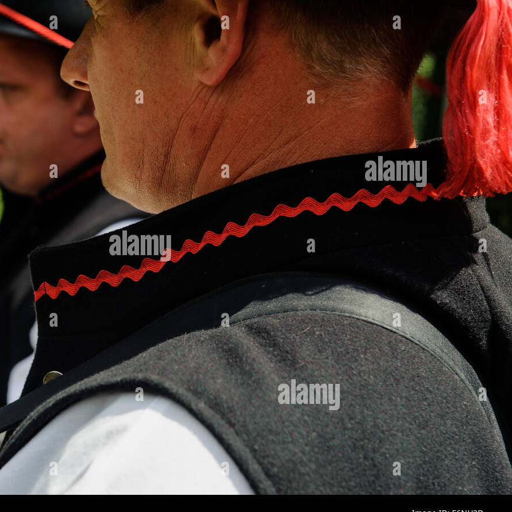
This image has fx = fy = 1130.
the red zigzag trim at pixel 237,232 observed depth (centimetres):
56.0
